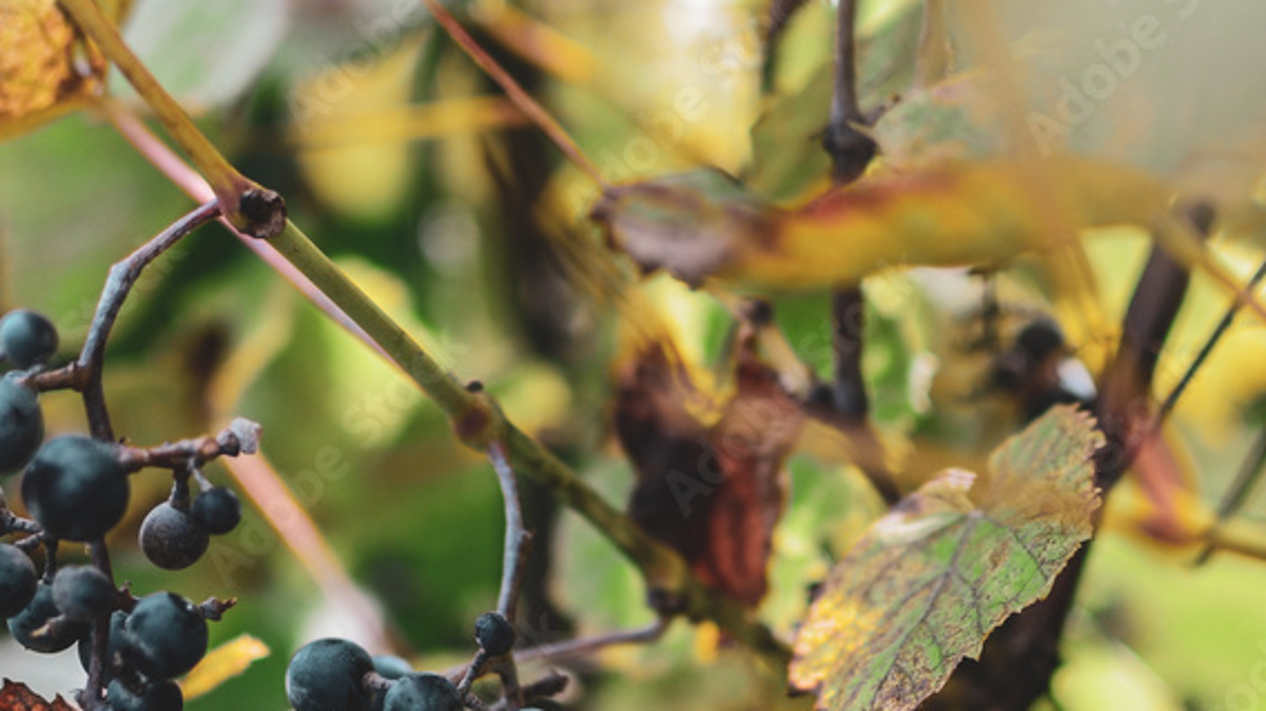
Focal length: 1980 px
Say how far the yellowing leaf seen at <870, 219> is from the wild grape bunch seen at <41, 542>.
about 0.12 m
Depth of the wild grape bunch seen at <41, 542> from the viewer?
about 0.26 m
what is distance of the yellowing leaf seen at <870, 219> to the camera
about 0.26 m
